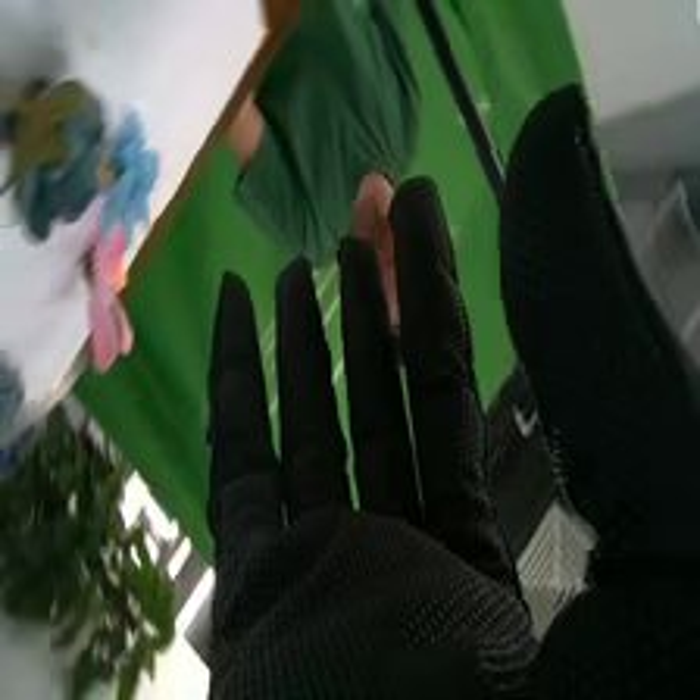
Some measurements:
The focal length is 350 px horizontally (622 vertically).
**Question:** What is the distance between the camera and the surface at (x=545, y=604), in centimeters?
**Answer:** about 184.7 cm

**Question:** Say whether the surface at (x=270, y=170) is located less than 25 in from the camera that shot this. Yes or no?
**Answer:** no

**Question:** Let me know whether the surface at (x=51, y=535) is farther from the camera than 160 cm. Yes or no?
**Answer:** yes

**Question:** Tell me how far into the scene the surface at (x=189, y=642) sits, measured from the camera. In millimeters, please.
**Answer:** about 3126 mm

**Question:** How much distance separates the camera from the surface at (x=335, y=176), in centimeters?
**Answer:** about 87.6 cm

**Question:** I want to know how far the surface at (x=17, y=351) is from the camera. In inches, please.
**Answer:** about 9.6 in

